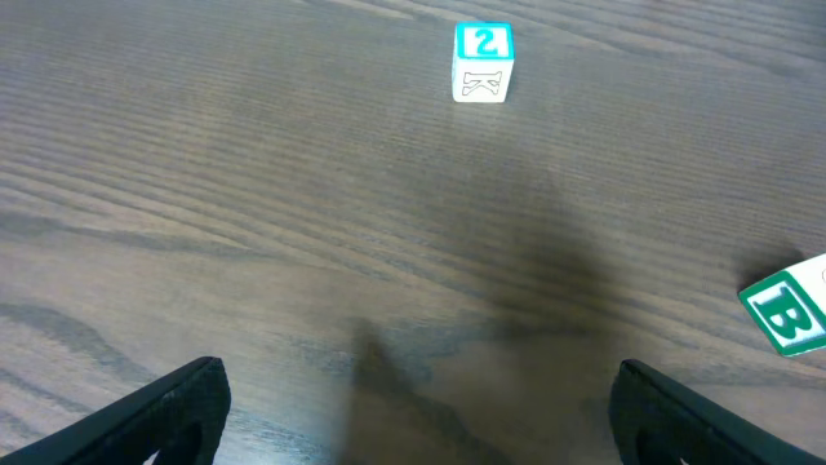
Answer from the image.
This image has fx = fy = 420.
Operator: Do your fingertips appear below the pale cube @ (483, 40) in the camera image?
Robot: Yes
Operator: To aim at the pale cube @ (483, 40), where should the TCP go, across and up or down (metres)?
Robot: Right: 0.035 m, up: 0.066 m
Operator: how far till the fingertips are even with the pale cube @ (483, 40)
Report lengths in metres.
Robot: 0.169 m
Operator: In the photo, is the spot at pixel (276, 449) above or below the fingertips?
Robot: Below
